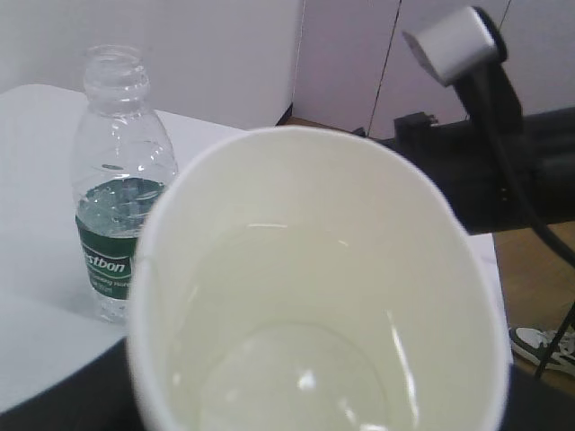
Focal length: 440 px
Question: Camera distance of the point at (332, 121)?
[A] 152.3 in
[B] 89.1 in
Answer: B

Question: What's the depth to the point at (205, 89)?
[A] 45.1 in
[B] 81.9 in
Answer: A

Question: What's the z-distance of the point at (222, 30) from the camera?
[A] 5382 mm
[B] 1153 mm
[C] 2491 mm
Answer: B

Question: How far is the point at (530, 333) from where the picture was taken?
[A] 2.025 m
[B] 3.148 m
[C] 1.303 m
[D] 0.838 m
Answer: C

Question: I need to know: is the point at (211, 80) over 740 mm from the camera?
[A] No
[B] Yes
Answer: B

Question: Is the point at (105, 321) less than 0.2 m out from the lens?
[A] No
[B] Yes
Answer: A

